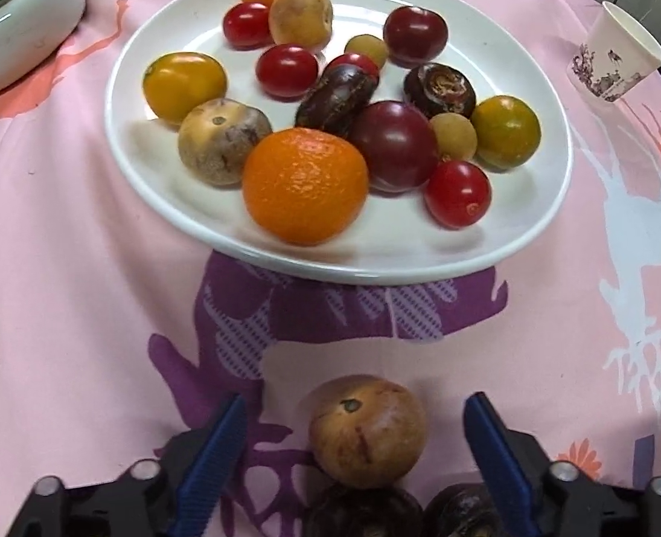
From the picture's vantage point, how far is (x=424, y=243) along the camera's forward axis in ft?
0.517

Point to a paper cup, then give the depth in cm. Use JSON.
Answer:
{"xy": [618, 61], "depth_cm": 19.3}

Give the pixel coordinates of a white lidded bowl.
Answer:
(11,31)

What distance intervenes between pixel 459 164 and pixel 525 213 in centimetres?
4.0

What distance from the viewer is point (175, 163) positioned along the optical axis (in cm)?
15.2

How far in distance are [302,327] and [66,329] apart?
10.8 cm

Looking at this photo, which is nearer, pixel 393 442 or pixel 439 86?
pixel 393 442

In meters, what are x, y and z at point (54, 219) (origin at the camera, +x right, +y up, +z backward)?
(-0.139, 0.028, -0.147)

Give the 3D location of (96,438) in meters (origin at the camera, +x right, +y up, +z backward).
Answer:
(-0.100, -0.068, -0.121)

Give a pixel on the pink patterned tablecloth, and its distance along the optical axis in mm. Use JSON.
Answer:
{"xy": [54, 279], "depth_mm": 139}

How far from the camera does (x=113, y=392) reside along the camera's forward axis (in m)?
0.129

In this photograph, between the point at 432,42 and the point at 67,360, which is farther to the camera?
the point at 432,42

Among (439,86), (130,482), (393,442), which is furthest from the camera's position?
(439,86)

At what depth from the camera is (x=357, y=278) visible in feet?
0.406

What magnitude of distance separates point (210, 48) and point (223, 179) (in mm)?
121

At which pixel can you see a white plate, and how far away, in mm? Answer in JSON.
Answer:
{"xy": [484, 244], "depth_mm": 144}

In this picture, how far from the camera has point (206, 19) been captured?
0.194 m

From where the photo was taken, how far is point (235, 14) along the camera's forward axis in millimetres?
179

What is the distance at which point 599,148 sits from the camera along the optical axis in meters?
0.217

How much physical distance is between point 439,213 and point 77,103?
0.715 ft

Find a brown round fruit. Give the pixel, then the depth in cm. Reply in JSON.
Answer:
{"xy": [367, 439], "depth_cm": 10.5}

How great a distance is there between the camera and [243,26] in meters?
0.181
